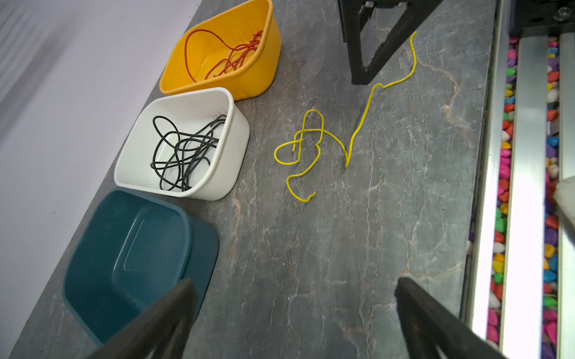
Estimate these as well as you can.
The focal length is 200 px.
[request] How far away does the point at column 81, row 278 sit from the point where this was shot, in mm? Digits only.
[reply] 318
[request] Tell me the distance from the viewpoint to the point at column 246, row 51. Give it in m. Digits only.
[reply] 0.416
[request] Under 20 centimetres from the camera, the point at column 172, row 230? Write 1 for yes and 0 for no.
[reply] 0
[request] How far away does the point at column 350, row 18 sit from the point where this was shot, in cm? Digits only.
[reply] 13.7
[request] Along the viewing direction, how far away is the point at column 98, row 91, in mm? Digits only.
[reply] 501
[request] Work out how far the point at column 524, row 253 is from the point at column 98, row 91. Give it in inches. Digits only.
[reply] 31.2
